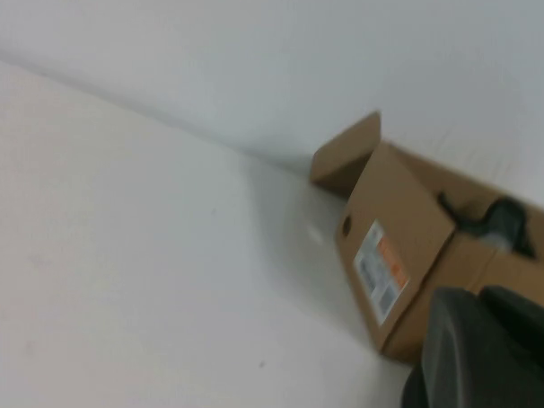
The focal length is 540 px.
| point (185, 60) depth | 687 millimetres. |
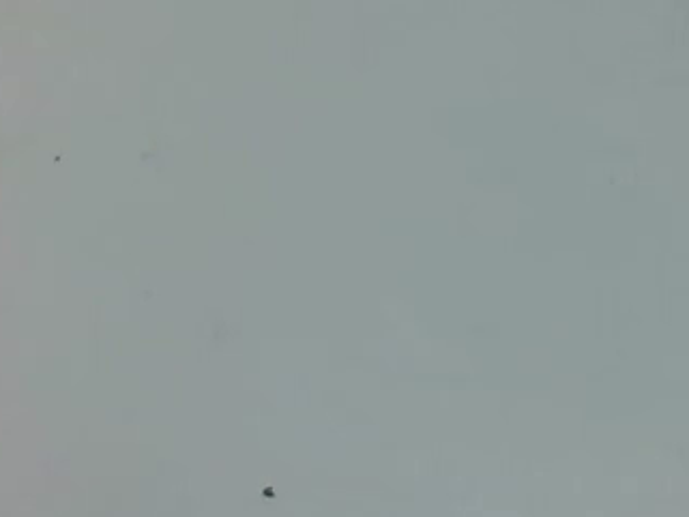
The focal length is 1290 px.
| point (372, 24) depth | 438 millimetres. |
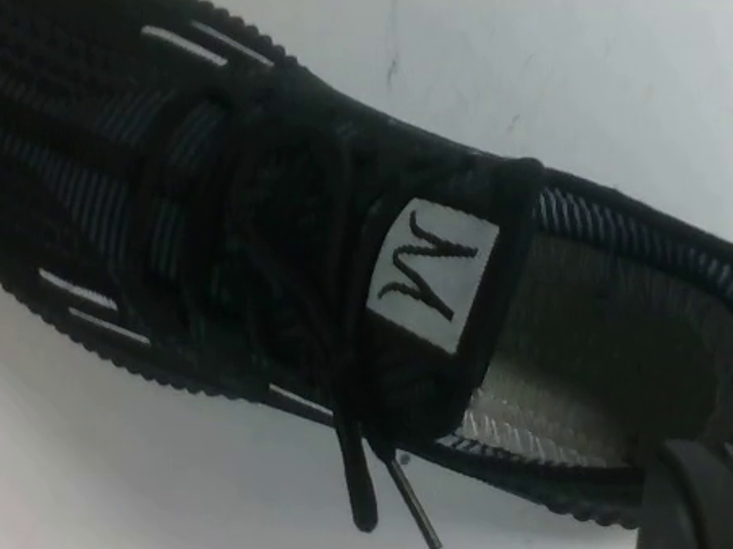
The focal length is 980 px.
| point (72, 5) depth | 256 millimetres. |
